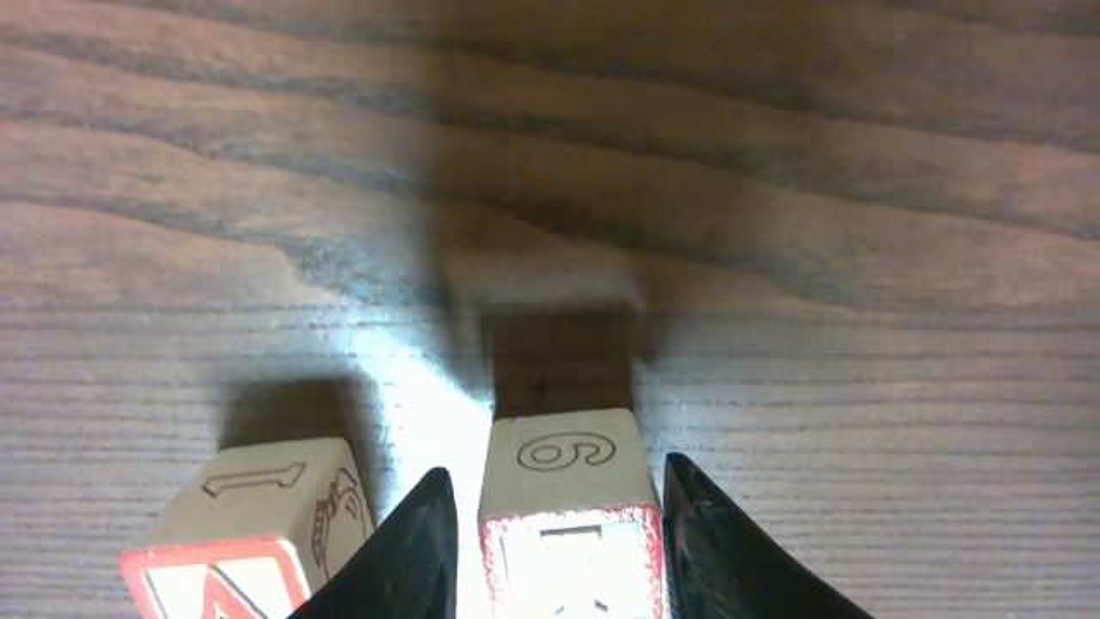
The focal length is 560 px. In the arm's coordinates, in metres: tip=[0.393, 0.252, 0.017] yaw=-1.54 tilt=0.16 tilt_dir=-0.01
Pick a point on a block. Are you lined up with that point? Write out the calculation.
Block: pixel (253, 535)
Spot straight below the gripper: (543, 512)
Gap right in the picture ≈ -0.048 m
Gap up in the picture ≈ -0.003 m
Picture right, in the arm's axes = (cos(yaw), sin(yaw)) = (cos(-1.54), sin(-1.54)) = (0.031, -1.000)
Picture up, in the arm's axes = (-sin(yaw), cos(yaw)) = (1.000, 0.031)
Move = gap right · picture right + gap up · picture up = -0.048 · (0.031, -1.000) + (-0.003) · (1.000, 0.031) = (-0.004, 0.048) m
New position = tip + move = (0.393, 0.252) + (-0.004, 0.048) = (0.389, 0.300) m
Length of the move = √((-0.004)² + 0.048²) = 0.048 m
Lined up (within 0.02 m)? 0.048 ≥ 0.02, so no
